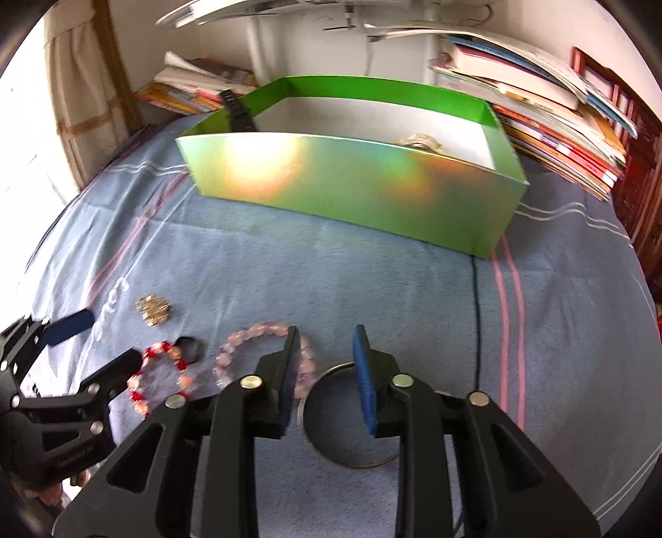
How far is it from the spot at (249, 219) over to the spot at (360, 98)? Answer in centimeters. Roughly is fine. About 22 cm.
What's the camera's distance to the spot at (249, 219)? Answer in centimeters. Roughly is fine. About 21 cm.
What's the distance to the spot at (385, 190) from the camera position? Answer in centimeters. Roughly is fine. About 16 cm.
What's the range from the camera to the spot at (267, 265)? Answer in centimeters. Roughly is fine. About 18 cm.
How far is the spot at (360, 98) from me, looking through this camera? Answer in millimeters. About 277 mm.
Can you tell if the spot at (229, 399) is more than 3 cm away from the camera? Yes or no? Yes.
